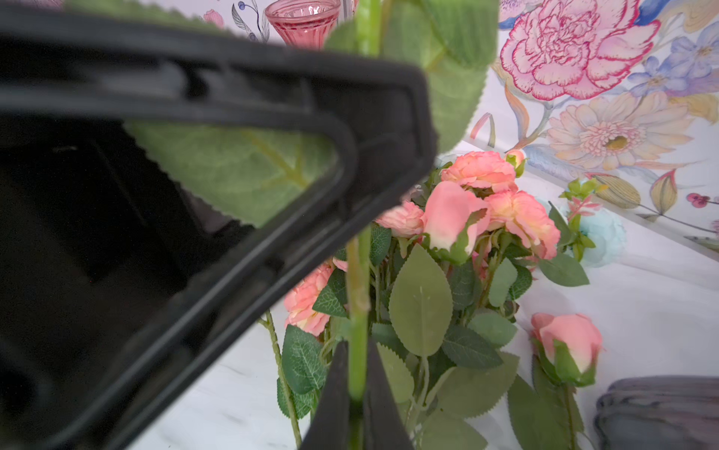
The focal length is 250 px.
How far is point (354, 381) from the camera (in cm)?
7.4
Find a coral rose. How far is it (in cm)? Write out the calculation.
Position in the image: (518, 213)
Opposite edges: (516, 235), (536, 199)
Size in the image = sqrt((536 - 516)^2 + (235 - 199)^2) = 41 px
Actual size: about 3.7 cm
Depth = focal length * actual size / size in the image = 250 * 3.7 / 41 = 22.6 cm
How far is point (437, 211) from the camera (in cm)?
19.6
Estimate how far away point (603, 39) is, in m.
0.304
